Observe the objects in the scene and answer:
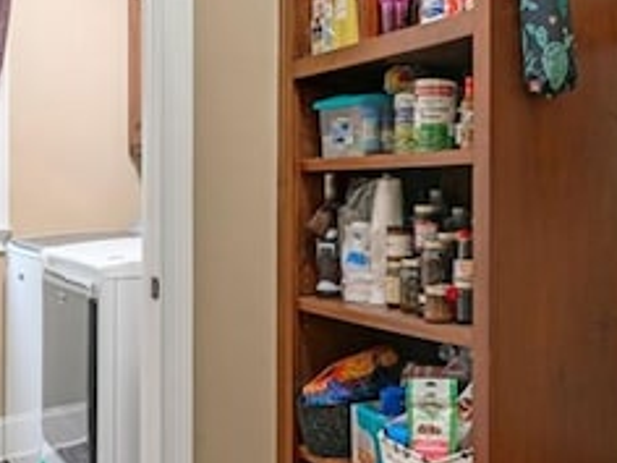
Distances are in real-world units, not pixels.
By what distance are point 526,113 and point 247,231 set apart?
102 cm

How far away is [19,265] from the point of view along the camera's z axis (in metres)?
3.64

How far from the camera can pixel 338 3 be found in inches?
85.7

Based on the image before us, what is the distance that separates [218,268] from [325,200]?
0.35 metres

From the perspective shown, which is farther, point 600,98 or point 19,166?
point 19,166

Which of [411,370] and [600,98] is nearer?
[600,98]

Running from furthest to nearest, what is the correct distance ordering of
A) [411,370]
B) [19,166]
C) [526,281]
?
[19,166]
[411,370]
[526,281]

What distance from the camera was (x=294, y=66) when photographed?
7.62ft

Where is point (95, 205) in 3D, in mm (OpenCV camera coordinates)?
(-974, -131, 4123)

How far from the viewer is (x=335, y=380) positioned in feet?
7.35

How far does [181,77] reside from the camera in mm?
2233

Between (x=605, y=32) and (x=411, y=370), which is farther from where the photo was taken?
(x=411, y=370)

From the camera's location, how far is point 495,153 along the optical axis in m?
1.54

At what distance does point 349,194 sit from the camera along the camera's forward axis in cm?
232

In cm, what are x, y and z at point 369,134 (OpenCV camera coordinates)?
(17, -25, 215)

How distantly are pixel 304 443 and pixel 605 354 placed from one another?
95 centimetres

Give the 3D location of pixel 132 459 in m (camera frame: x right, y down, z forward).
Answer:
(-0.48, 0.63, 2.48)

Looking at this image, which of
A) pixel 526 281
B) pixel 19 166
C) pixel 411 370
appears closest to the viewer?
pixel 526 281

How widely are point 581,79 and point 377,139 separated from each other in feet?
2.09

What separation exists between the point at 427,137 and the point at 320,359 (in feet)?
2.62

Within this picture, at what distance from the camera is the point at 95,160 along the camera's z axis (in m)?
4.12

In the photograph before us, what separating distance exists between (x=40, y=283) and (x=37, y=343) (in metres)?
0.22

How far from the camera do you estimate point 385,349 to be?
2369 mm
